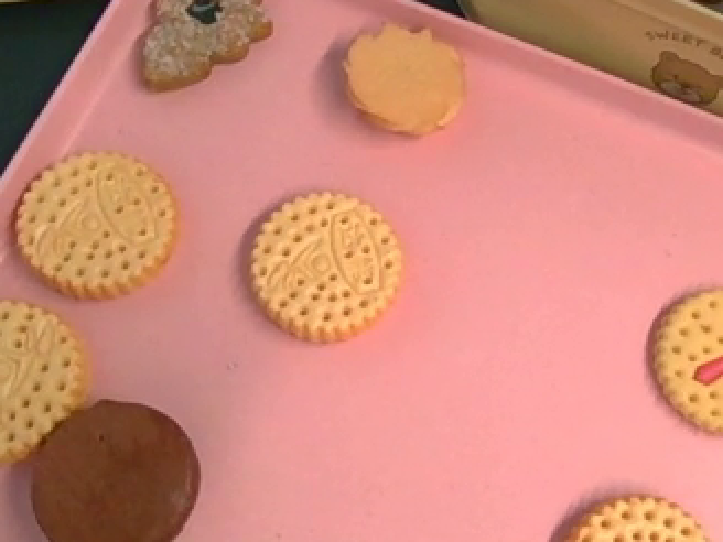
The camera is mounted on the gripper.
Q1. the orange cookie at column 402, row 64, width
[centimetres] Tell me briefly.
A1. Roughly 4.0 cm.

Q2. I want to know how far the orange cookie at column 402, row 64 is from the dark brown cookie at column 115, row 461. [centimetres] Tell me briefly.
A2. Approximately 15.2 cm.

